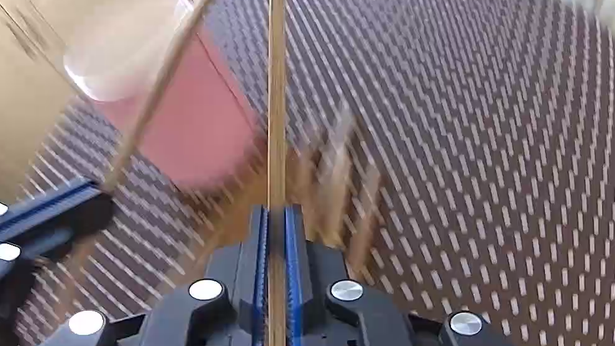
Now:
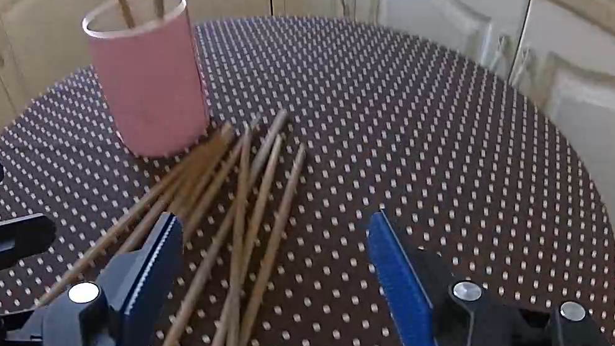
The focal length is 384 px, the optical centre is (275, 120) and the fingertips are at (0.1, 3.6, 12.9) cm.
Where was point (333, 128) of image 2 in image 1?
[408, 128]
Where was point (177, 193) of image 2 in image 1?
[227, 236]
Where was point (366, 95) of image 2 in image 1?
[444, 72]
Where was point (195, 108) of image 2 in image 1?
[233, 129]
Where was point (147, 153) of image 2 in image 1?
[188, 181]
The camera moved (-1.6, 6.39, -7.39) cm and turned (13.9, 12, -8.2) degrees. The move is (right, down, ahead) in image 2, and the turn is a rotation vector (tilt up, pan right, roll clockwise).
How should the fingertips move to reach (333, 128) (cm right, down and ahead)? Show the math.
Match in image 1: (408, 128)
Lens distortion: small
With the camera's turn undone = (408, 128) rotated by (-13.9, -12, 8.2) degrees = (317, 234)
Shift in y = 234 - 128 = 106 px
Pixels from centre = 234 - 120 = 114 px
Depth = (focal length * move down - pixels from centre * move ahead) / shift = (384 * 6.39 - 114 * (-7.39)) / 106 = (2453.76 - (-842.46)) / 106 = 3296.22 / 106 = 31.1 cm
Right of the camera = (x - centre x) * depth / focal length = (333 - 275) * 31.1 / 384 = 4.7 cm
Down from the camera = (y - centre y) * depth / focal length = (128 - 120) * 31.1 / 384 = 0.6 cm
From the fingertips = (right, down, depth) - fingertips = (4.7, 0.6, 31.1) - (0.1, 3.6, 12.9) = (4.6, -3.0, 18.2) cm
Between the fingers? no
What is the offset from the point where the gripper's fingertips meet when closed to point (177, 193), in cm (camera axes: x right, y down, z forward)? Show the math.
Match in image 1: (227, 236)
Lens distortion: small
With the camera's turn undone = (227, 236) rotated by (-13.9, -12, 8.2) degrees = (104, 343)
Shift in y = 343 - 193 = 150 px
Pixels from centre = 343 - 120 = 223 px
Depth = (focal length * move down - pixels from centre * move ahead) / shift = (384 * 6.39 - 223 * (-7.39)) / 150 = (2453.76 - (-1647.97)) / 150 = 4101.73 / 150 = 27.3 cm
Right of the camera ~ -7.2 cm
Down from the camera ~ 5.4 cm
From the fingertips = (right, down, depth) - fingertips = (-7.2, 5.4, 27.3) - (0.1, 3.6, 12.9) = (-7.3, 1.8, 14.4) cm
Between the fingers? no
